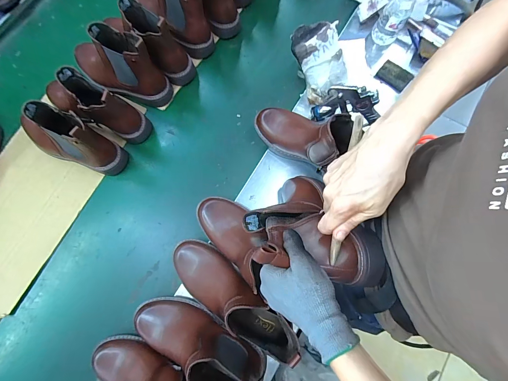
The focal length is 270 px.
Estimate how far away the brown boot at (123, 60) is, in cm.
59.8
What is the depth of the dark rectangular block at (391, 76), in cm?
61.5
